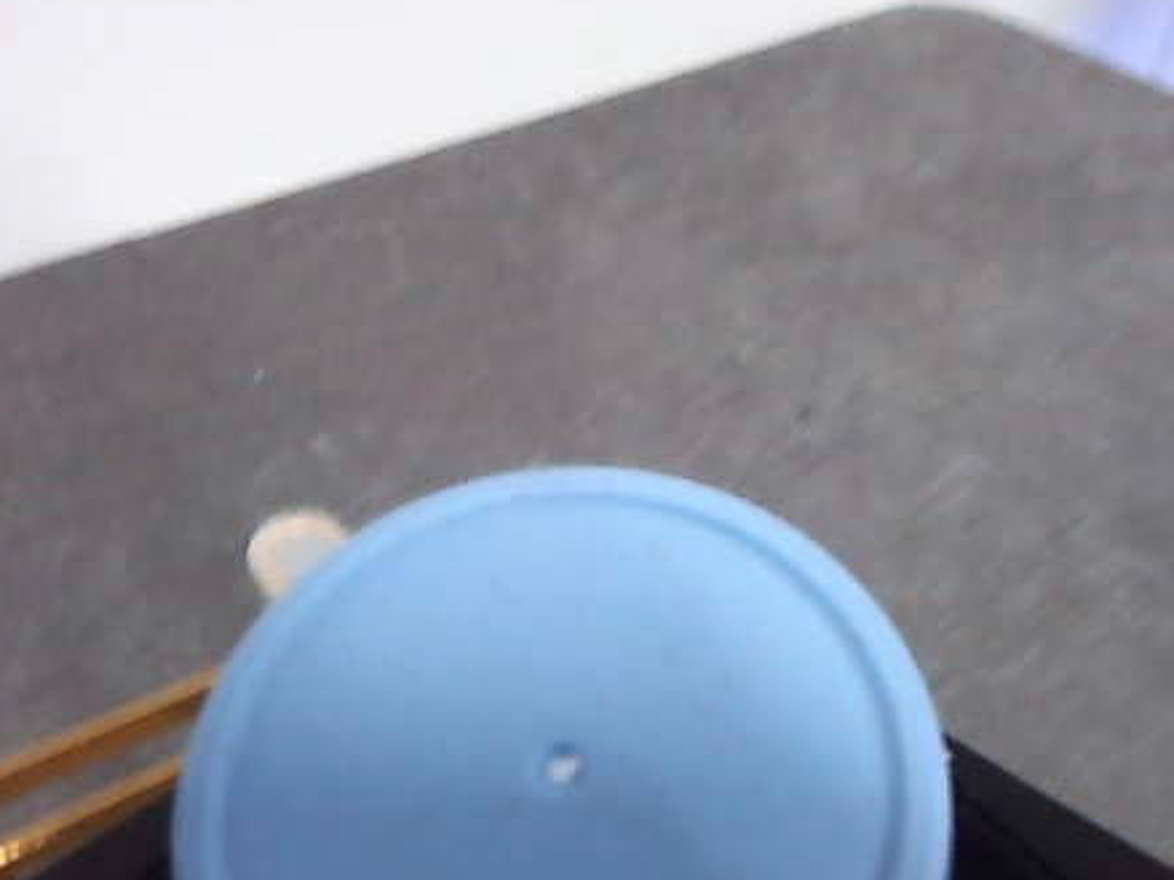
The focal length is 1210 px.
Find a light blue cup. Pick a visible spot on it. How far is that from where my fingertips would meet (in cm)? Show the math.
Where the fingertips would meet: pixel (594, 766), depth ≈ 13.3 cm
Light blue cup: pixel (560, 846), depth ≈ 8.6 cm
Forward = object depth − fingertip depth = 8.6 − 13.3 = -4.7 cm
Right of the fingertips ≈ -0.2 cm
Down from the fingertips ≈ -0.4 cm
Straight-line distance = √(forward² + right² + down²) = √((-4.7)² + (-0.2)² + (-0.4)²) = 4.7 cm
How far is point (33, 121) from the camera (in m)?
0.54
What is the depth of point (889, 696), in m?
0.09
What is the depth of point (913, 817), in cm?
8.6
